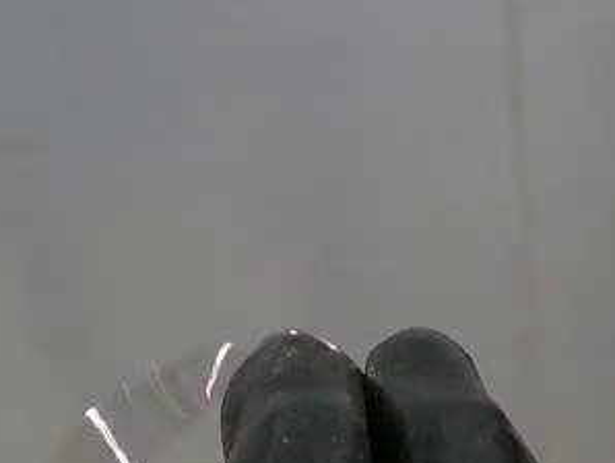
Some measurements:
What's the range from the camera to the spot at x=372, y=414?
about 8.1 centimeters
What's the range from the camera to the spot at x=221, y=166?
about 79.6 centimeters
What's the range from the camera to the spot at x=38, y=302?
about 85.9 centimeters
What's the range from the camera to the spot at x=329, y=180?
about 80.0 centimeters
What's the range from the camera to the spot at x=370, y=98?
about 77.0 centimeters
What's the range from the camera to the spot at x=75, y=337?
about 87.7 centimeters
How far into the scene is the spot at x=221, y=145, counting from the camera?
about 78.9 centimeters
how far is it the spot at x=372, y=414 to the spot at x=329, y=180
about 72.1 centimeters
